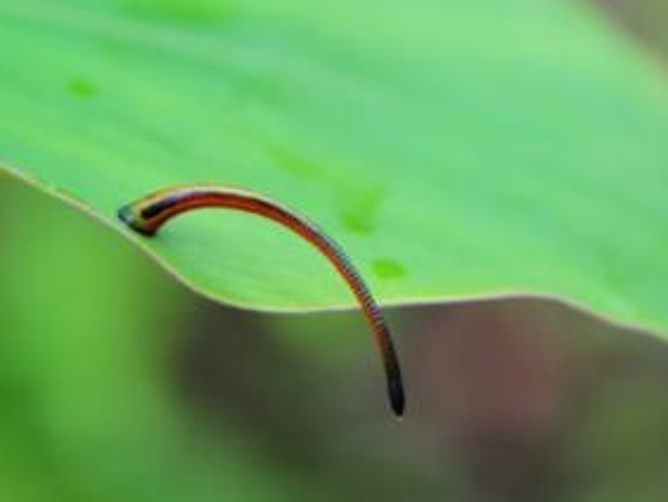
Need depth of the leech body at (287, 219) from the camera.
0.200 metres
